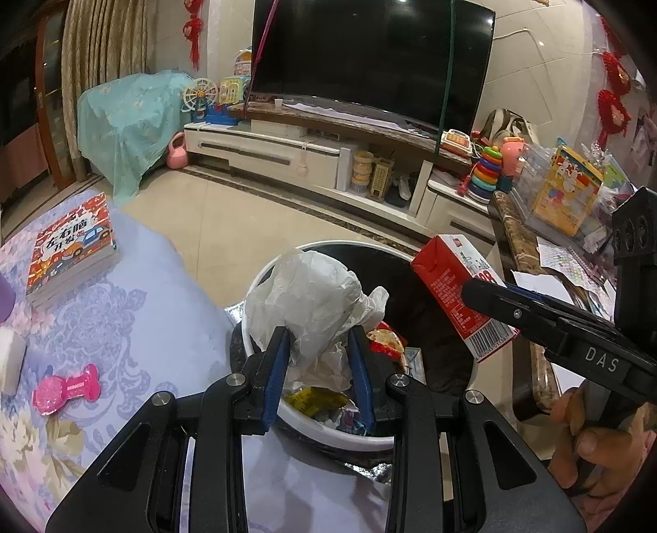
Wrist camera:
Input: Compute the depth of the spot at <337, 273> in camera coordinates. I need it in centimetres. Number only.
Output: 12.5
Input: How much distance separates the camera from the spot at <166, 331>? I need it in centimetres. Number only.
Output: 19.3
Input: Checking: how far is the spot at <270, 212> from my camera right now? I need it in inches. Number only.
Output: 47.7
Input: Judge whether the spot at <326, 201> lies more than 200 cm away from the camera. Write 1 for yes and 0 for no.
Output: 0
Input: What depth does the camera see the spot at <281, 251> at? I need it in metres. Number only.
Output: 1.023
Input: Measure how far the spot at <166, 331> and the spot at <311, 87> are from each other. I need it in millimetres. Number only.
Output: 1308
